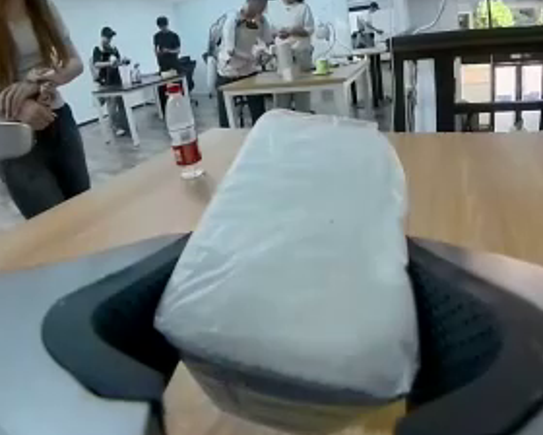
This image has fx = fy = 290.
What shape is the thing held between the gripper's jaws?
It is a rectangular block with rounded edges.
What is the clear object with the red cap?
A plastic bottle
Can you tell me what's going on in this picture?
A gripper is holding a white plastic-wrapped pack over a wooden table, while several people stand around other tables in a bright room.
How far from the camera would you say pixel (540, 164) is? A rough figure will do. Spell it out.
Four hundred sixty-three millimetres.
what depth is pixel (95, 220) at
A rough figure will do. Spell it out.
Five hundred ninety-one millimetres.
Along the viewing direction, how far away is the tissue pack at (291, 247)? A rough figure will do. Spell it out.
Seventy-four millimetres.
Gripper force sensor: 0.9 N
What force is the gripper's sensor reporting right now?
0.9 N
